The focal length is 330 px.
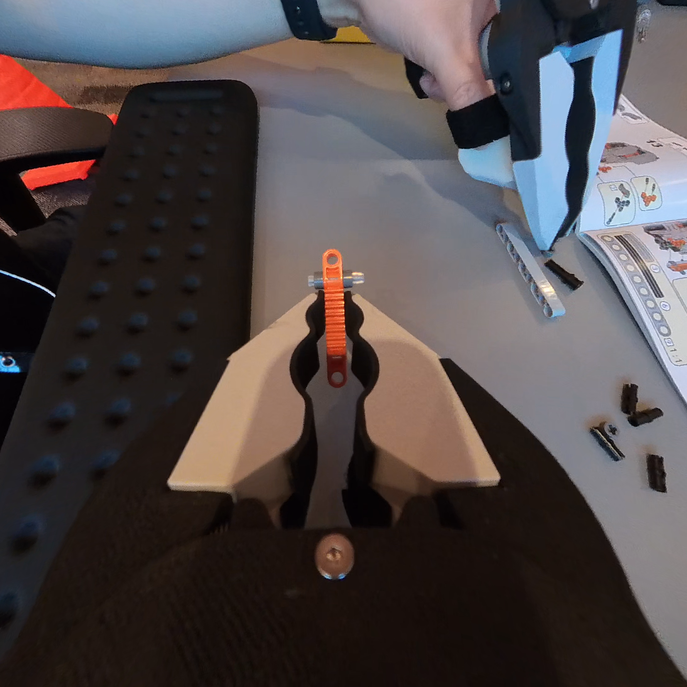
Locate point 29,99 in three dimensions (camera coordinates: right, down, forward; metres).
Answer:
(-0.937, -0.734, 0.939)

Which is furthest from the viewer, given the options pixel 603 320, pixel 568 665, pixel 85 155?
pixel 85 155

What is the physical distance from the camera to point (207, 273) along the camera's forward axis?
178mm

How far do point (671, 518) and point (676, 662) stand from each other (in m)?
0.052

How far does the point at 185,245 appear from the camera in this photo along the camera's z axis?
7.23 inches

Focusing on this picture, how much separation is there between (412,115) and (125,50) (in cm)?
21.5

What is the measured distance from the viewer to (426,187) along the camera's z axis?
0.783 feet

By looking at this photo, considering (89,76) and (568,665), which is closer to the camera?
(568,665)

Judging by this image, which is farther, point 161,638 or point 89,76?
point 89,76

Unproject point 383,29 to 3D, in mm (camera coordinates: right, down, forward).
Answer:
(22, -175, 174)

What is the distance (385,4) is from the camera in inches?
6.47

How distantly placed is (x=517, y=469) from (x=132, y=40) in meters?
0.316

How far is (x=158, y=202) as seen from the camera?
7.68 inches

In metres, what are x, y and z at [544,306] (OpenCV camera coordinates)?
(0.119, -0.023, 0.199)

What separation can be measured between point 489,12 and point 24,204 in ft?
1.920

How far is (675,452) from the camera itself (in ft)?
0.562

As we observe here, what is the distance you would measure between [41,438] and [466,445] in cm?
16.9

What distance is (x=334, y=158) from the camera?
0.247 meters

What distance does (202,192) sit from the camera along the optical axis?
0.200m

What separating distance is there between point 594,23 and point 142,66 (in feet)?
0.925

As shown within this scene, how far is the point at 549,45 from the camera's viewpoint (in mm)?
138

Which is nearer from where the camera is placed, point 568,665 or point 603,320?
point 568,665

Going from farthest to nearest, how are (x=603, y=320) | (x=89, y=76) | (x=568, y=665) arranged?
(x=89, y=76) > (x=603, y=320) > (x=568, y=665)
